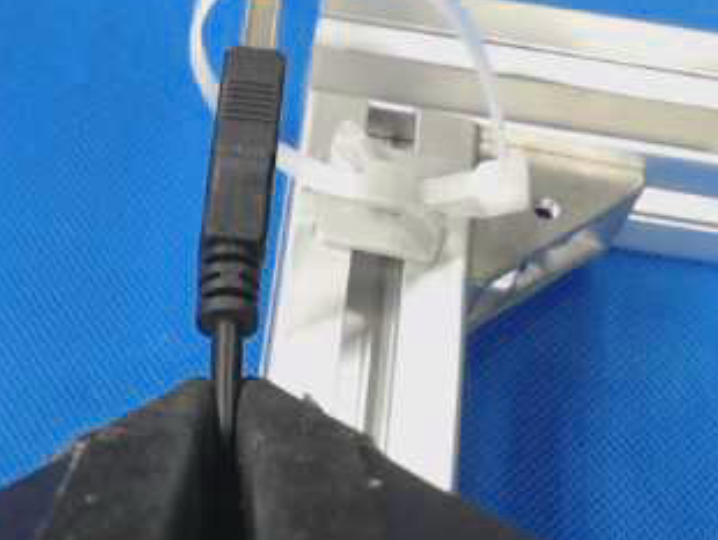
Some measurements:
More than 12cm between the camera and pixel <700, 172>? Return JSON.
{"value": true}
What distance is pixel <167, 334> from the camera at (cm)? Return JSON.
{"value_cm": 24.7}
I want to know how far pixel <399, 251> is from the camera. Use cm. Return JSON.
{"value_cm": 23.1}
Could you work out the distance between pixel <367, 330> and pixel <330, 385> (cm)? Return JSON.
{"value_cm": 1.2}
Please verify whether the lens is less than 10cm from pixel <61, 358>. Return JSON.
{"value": false}
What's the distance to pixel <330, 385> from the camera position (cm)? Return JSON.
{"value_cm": 22.3}
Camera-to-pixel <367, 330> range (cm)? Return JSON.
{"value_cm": 23.1}
